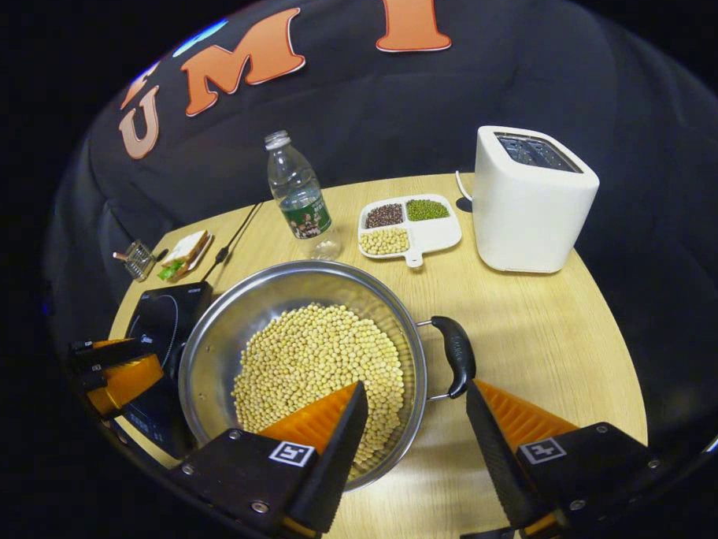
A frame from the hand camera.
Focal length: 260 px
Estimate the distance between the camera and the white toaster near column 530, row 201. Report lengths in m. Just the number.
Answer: 0.19
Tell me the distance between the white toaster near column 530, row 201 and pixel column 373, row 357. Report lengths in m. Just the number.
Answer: 0.22
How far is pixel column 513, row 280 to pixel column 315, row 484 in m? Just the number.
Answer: 0.28
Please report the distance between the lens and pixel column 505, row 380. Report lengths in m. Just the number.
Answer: 0.17
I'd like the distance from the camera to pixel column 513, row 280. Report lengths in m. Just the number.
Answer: 0.25
